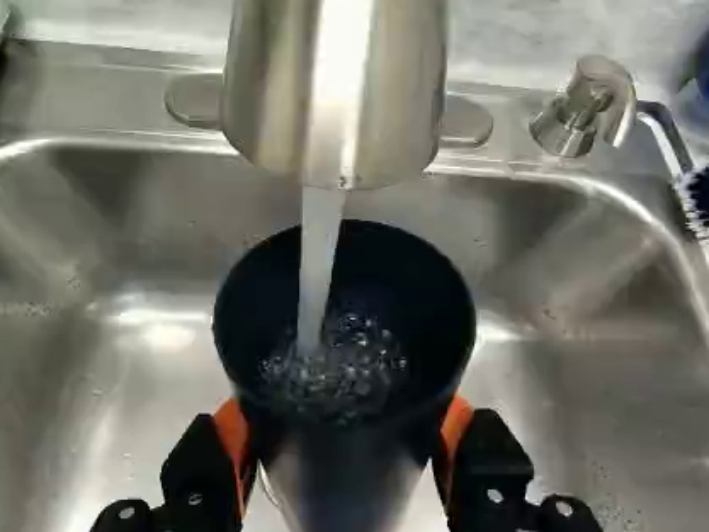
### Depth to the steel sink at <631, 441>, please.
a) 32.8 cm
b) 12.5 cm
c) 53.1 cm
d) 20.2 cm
a)

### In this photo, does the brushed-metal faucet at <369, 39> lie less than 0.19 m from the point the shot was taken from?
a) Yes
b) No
a)

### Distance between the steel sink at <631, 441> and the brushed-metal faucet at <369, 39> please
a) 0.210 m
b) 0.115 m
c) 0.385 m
c)

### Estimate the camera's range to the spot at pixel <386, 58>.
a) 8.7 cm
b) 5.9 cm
a)

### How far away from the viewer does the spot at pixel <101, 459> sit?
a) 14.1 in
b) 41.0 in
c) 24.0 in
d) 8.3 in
a)

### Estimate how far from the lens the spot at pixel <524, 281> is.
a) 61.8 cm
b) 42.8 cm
b)

